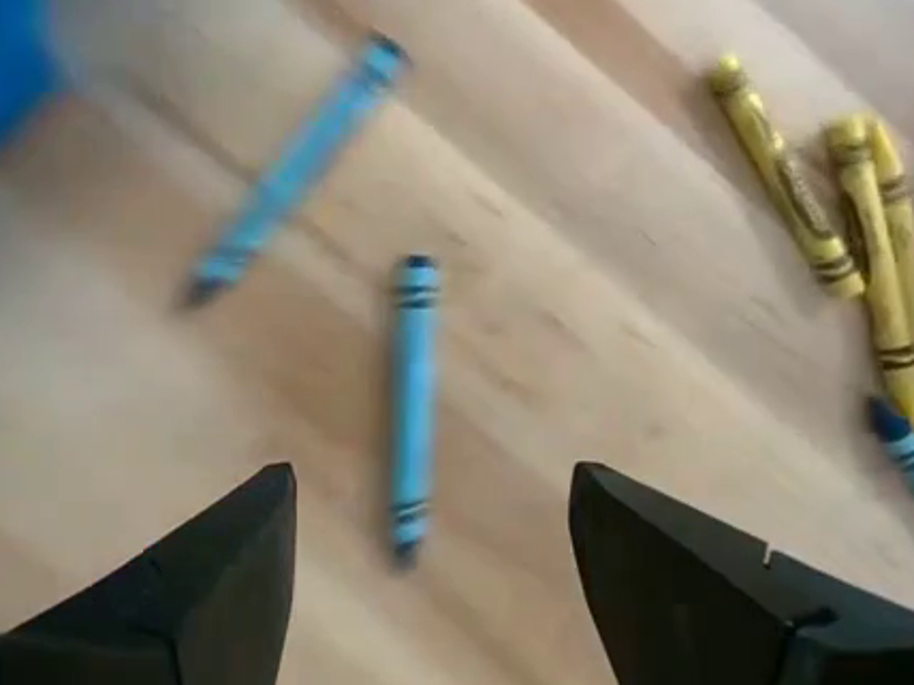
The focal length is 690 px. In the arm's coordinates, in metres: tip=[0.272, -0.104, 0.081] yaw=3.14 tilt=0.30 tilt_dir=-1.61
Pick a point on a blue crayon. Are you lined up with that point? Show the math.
Blue crayon: at (413, 400)
Where the gripper would land: (412, 414)
Error right in the picture ≈ 0.000 m
Error up in the picture ≈ 0.004 m
Picture right, in the arm's axes = (cos(yaw), sin(yaw)) = (cos(3.14), sin(3.14)) = (-1.000, 0.002)
Picture up, in the arm's axes = (-sin(yaw), cos(yaw)) = (-0.002, -1.000)
Move = error right × picture right + error up × picture up = 0.000 × (-1.000, 0.002) + 0.004 × (-0.002, -1.000) = (0.000, -0.004) m
Target = tip + move = (0.272, -0.104) + (0.000, -0.004) = (0.272, -0.108) m
Distance to move = √(0.000² + (-0.004)²) = 0.004 m
Lined up (within 0.02 m)? 0.004 < 0.02, so yes
